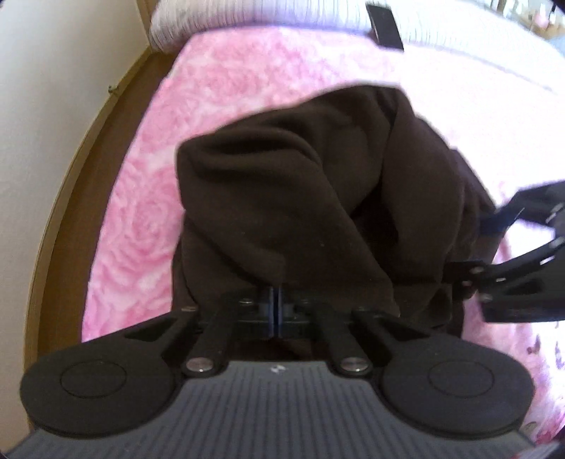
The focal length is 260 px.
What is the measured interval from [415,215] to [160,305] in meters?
0.203

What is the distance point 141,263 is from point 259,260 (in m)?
0.128

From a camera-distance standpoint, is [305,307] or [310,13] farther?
[310,13]

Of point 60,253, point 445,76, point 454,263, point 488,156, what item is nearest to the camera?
point 454,263

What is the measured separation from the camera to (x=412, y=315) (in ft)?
0.514

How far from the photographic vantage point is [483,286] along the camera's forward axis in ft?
0.404

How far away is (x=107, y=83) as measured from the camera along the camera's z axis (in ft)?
3.635

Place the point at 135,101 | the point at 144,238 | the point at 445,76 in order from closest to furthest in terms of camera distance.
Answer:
the point at 144,238
the point at 445,76
the point at 135,101

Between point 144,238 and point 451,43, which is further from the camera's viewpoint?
point 451,43

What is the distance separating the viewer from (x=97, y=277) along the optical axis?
8.31 inches

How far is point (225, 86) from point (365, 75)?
0.813 feet

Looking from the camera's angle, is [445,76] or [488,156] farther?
[445,76]

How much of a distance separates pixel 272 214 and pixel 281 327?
0.245 feet

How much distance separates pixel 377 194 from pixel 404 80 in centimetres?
38.1

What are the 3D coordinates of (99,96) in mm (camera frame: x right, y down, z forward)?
(-994, -731, 1056)

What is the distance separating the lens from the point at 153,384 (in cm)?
4.9

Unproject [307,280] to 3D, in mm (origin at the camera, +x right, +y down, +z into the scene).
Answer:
(17, 31, 156)

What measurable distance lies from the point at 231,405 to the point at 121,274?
0.700 feet

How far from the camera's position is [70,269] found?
0.815 m

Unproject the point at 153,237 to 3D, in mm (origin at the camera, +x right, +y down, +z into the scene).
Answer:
(-118, 8, 228)

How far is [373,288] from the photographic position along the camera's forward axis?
0.487ft

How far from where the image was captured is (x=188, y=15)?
1.485ft

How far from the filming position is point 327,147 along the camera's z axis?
0.179m
